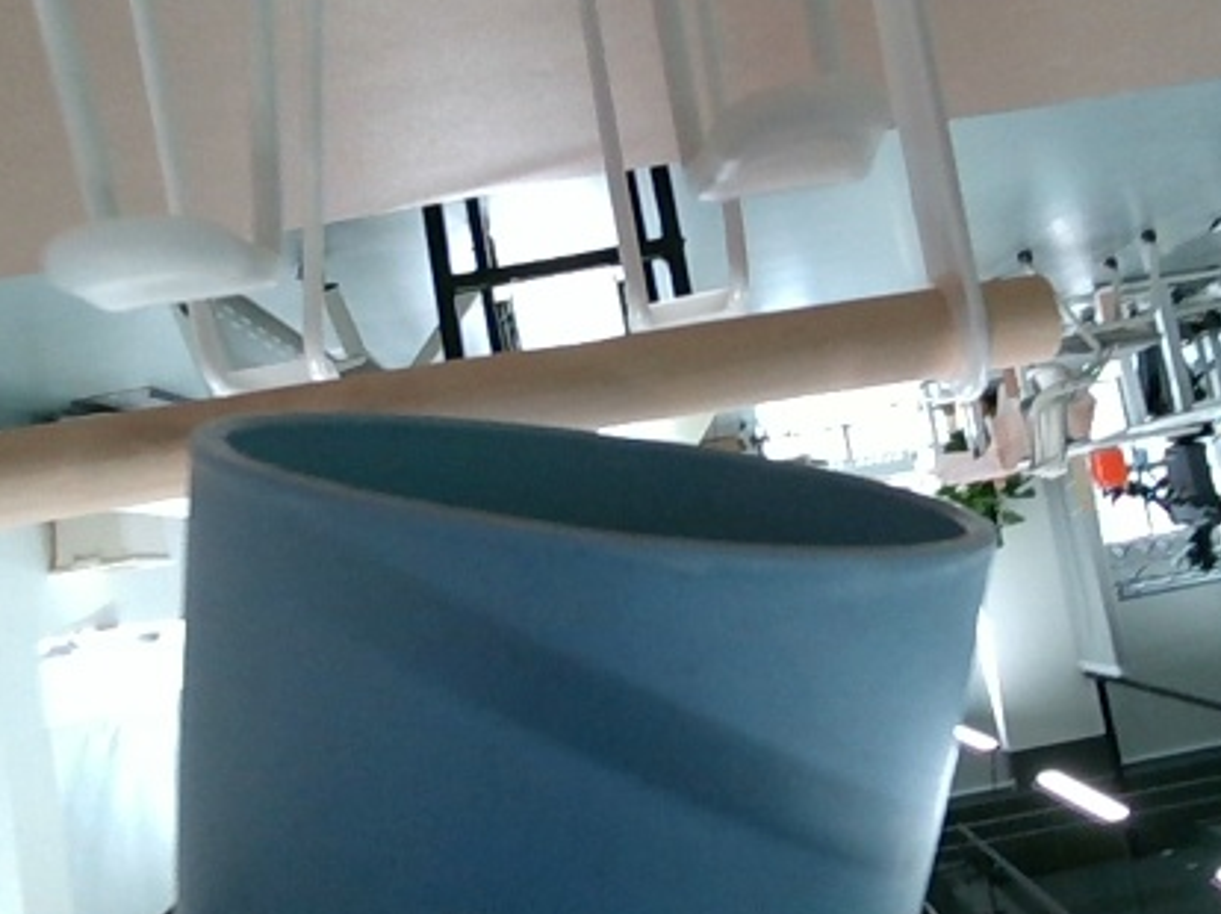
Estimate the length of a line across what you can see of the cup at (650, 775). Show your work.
Physical size: about 6.4 cm
Edges: (178, 767), (950, 781)
Size in the image = sqrt((950 - 178)^2 + (781 - 767)^2) = 772 px
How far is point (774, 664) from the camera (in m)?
0.08
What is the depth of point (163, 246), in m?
0.19
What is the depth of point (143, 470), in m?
0.16
